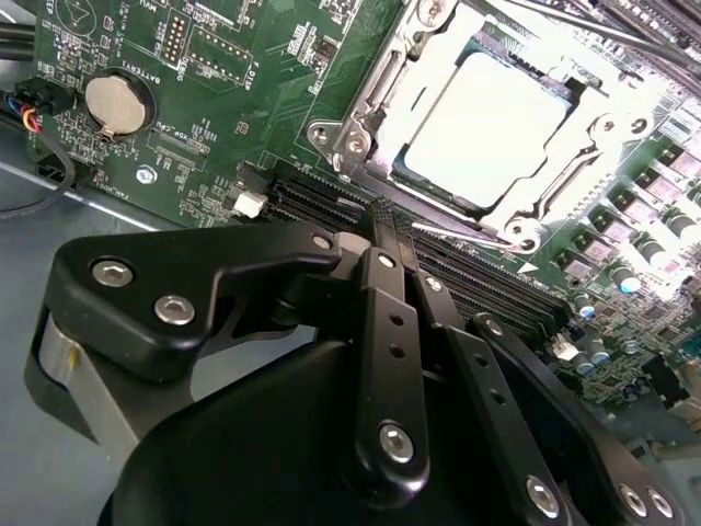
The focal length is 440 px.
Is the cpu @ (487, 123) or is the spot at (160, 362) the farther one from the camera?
cpu @ (487, 123)
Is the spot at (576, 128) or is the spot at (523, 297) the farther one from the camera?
spot at (523, 297)
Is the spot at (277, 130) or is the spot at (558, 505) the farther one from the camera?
spot at (277, 130)
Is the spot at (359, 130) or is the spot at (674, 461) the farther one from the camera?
spot at (674, 461)
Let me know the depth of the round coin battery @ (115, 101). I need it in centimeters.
14.5
